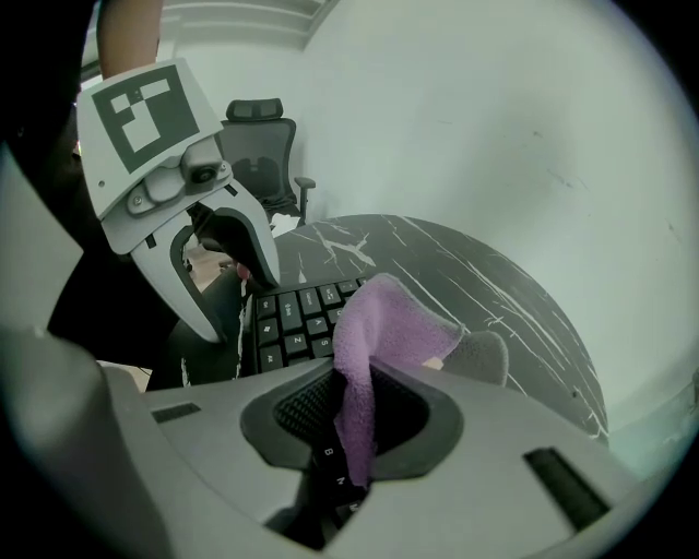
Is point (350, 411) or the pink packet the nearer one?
Not visible.
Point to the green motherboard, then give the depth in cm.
Green motherboard not found.
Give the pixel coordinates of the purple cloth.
(384, 328)
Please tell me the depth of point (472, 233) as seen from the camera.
~44.2 centimeters.
